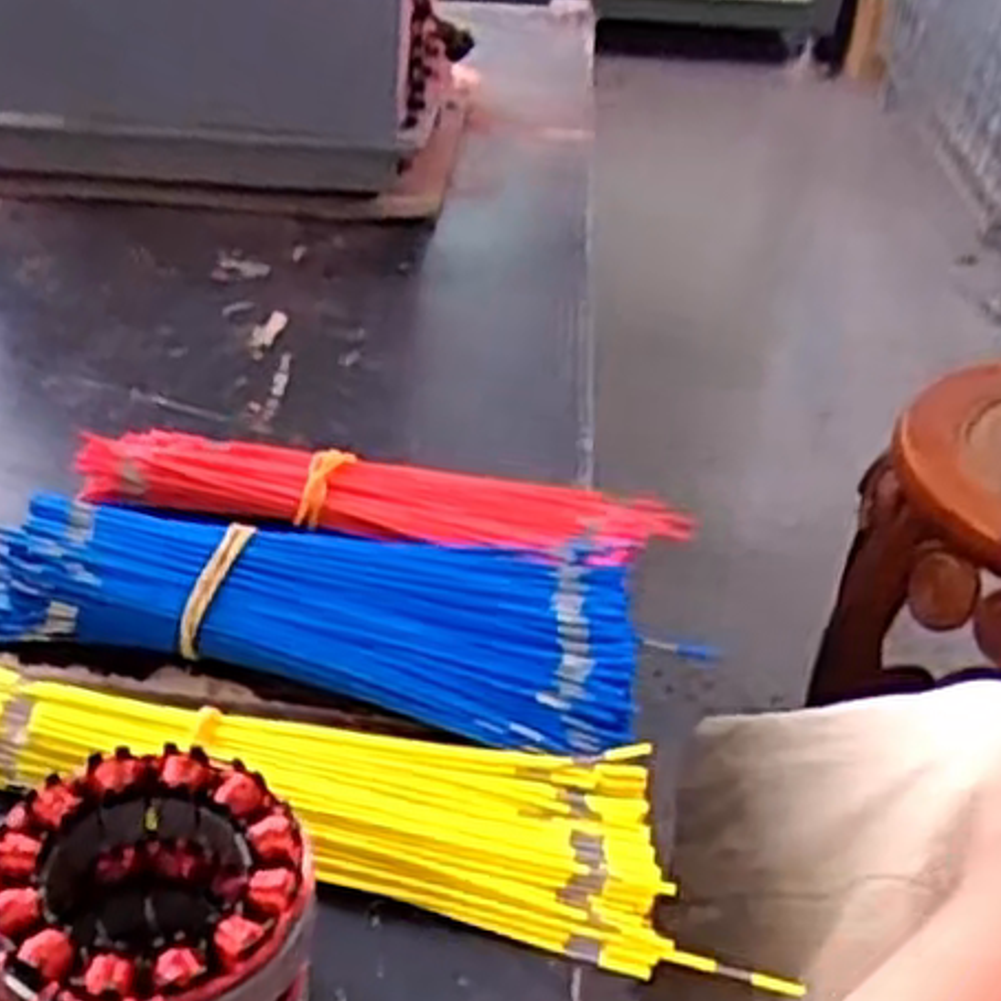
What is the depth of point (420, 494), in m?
0.596
